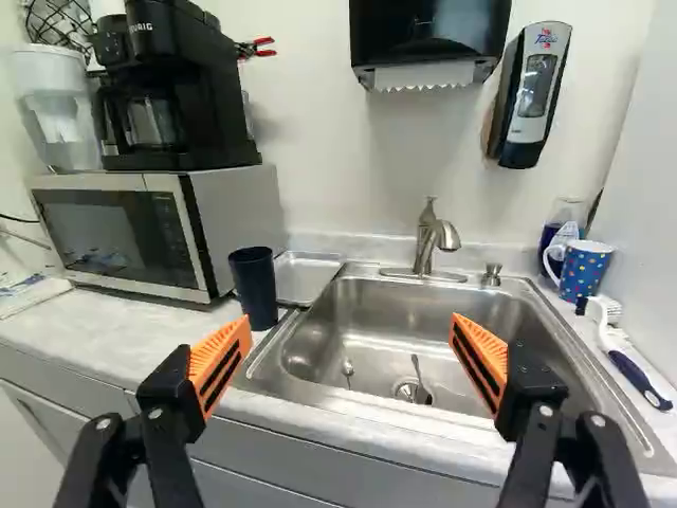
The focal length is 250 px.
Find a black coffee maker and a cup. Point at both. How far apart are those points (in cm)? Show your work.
Black coffee maker: pixel (167, 92), depth ≈ 57.0 cm
Cup: pixel (586, 258), depth ≈ 56.2 cm
Gap across the image ≈ 103.6 cm
Depth gap = 57.0 - 56.2 = 0.8 cm
Distance = √(gap across the image² + depth gap²) = √(103.6² + 0.8²) = 103.6 cm
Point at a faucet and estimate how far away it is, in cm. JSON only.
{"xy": [445, 242], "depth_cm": 51.4}
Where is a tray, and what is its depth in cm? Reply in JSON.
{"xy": [304, 274], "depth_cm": 78.7}
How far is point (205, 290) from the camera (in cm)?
56.8
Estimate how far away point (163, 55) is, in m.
0.46
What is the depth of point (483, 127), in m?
0.68
